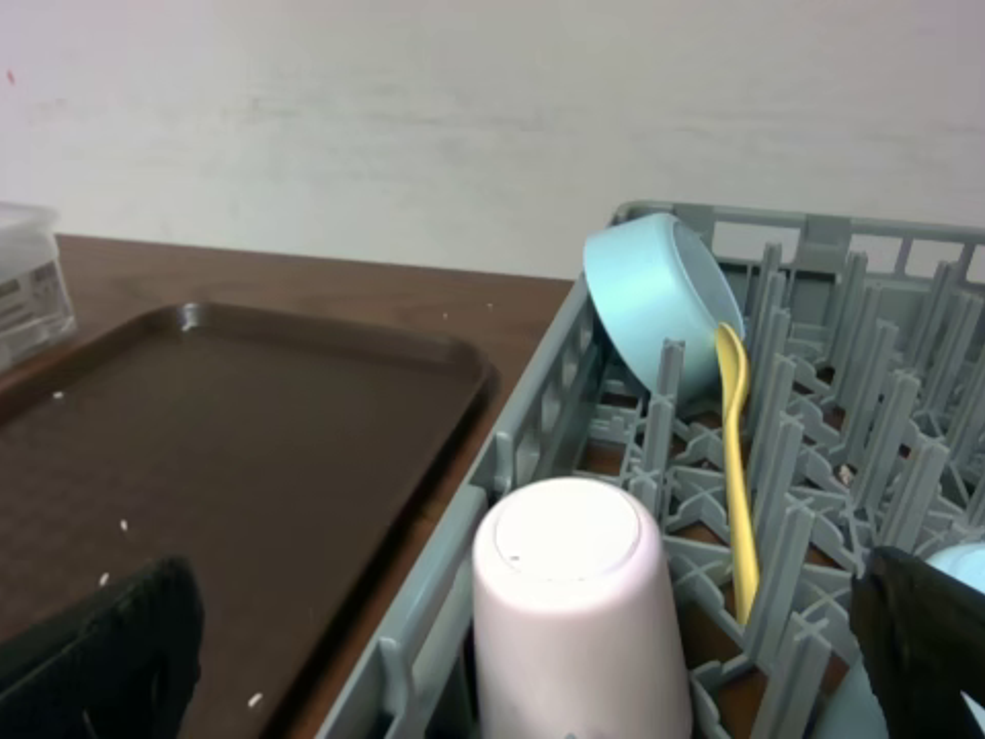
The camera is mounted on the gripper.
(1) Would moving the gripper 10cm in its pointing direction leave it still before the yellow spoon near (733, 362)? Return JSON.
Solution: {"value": true}
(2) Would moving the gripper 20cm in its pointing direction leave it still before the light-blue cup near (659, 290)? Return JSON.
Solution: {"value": true}
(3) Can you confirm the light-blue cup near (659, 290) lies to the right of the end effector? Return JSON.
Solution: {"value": true}
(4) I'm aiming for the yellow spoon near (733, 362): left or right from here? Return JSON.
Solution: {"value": "right"}
